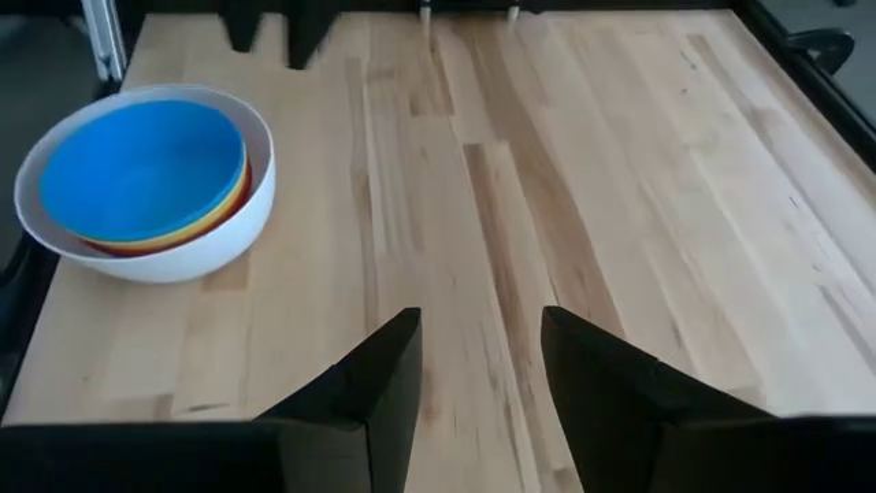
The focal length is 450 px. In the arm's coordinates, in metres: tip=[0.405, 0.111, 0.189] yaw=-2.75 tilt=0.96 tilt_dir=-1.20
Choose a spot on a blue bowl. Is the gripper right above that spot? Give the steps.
Blue bowl: at (144, 163)
Going straight down, the gripper lands at: (454, 459)
Gap right in the image ≈ -0.235 m
Gap up in the image ≈ 0.192 m
Image right, in the arm's axes = (cos(yaw), sin(yaw)) = (cos(-2.75), sin(-2.75)) = (-0.924, -0.382)
Image up, in the arm's axes = (-sin(yaw), cos(yaw)) = (0.382, -0.924)
Move = gap right × image right + gap up × image up = -0.235 × (-0.924, -0.382) + 0.192 × (0.382, -0.924) = (0.290, -0.088) m
Target = tip + move = (0.405, 0.111) + (0.290, -0.088) = (0.695, 0.023) m
Length of the move = √(0.290² + (-0.088)²) = 0.303 m
Lined up (within 0.02 m)? 0.303 ≥ 0.02, so no
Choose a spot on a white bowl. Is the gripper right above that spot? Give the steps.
White bowl: at (205, 249)
Going straight down, the gripper lands at: (454, 459)
Gap right in the image ≈ -0.165 m
Gap up in the image ≈ 0.116 m
Image right, in the arm's axes = (cos(yaw), sin(yaw)) = (cos(-2.75), sin(-2.75)) = (-0.924, -0.382)
Image up, in the arm's axes = (-sin(yaw), cos(yaw)) = (0.382, -0.924)
Move = gap right × image right + gap up × image up = -0.165 × (-0.924, -0.382) + 0.116 × (0.382, -0.924) = (0.197, -0.044) m
Target = tip + move = (0.405, 0.111) + (0.197, -0.044) = (0.602, 0.067) m
Length of the move = √(0.197² + (-0.044)²) = 0.202 m
Lined up (within 0.02 m)? 0.202 ≥ 0.02, so no
